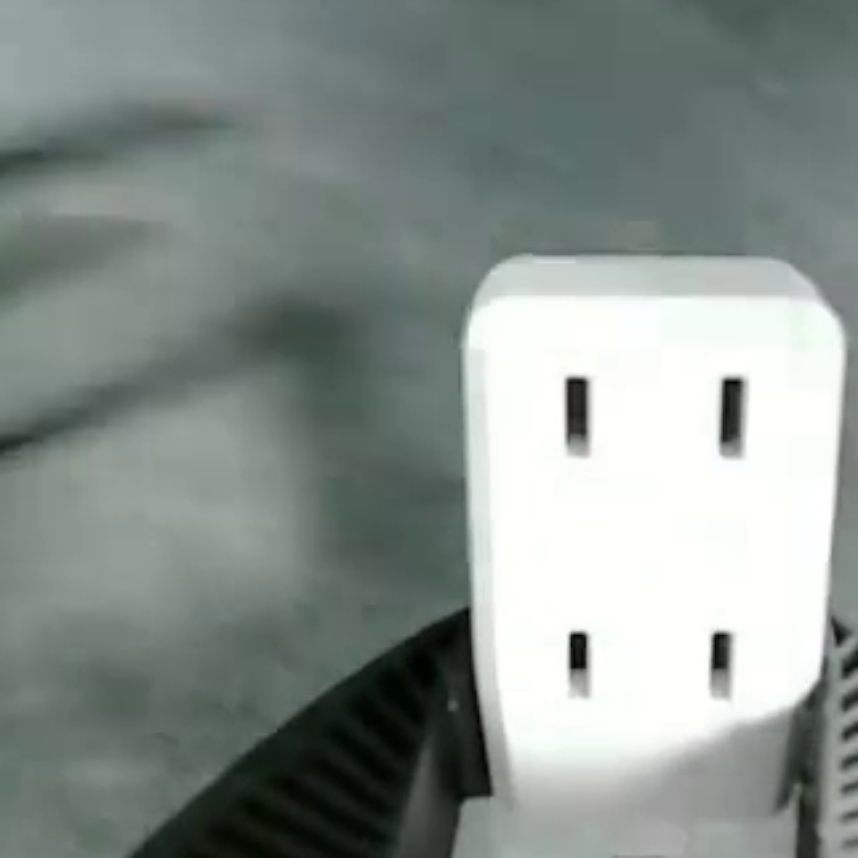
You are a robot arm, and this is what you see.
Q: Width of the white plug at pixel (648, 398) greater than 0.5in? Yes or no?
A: yes
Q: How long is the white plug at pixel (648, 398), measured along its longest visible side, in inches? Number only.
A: 2.2
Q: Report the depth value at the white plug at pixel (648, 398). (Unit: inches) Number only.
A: 4.0
